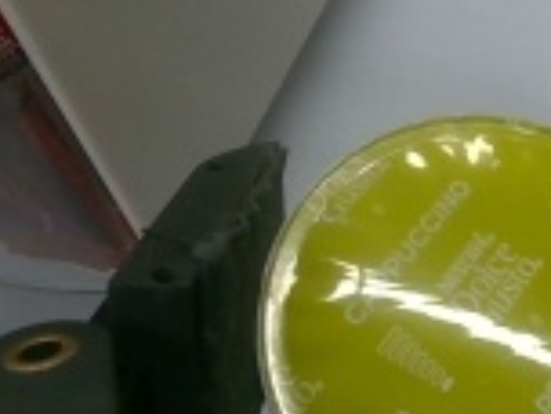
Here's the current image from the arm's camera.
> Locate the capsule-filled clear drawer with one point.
The camera can't see the capsule-filled clear drawer from here.
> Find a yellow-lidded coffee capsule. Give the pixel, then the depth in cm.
(491,339), 8 centimeters
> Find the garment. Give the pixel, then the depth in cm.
I'd need a view that shows the garment, and this one doesn't.
